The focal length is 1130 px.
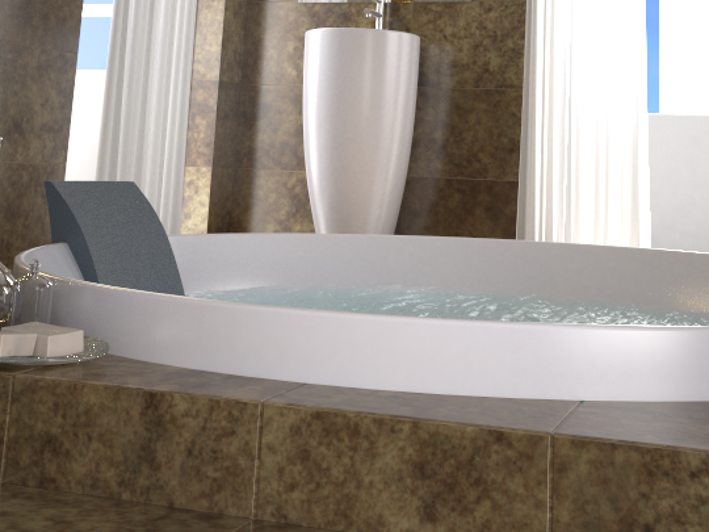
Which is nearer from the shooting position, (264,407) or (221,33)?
(264,407)

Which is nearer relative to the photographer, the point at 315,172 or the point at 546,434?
the point at 546,434

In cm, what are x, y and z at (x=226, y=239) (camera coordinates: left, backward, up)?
(32, -295, 7)

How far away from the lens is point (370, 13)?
4514 millimetres

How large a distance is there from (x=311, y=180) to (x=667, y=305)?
6.06 feet

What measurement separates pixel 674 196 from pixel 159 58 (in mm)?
3698

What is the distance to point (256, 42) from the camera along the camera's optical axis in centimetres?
488

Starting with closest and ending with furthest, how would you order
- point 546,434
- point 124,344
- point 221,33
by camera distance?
1. point 546,434
2. point 124,344
3. point 221,33

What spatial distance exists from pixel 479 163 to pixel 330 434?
3293 mm

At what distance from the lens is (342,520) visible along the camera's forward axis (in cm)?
137

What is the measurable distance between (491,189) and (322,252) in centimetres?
163

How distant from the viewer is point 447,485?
52.1 inches

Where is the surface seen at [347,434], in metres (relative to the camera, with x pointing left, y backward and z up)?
(0.01, -1.36, -0.18)

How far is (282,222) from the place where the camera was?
489cm

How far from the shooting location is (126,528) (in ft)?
4.46

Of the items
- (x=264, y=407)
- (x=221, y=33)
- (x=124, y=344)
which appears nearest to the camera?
(x=264, y=407)

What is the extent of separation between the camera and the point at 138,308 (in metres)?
1.64

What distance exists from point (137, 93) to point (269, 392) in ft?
9.19

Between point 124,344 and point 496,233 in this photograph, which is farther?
point 496,233

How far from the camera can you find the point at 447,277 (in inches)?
123

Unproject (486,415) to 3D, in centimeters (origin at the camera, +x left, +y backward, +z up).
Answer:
(-15, -135, -16)

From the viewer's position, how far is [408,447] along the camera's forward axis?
1.34 metres

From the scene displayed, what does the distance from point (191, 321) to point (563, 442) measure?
21.4 inches
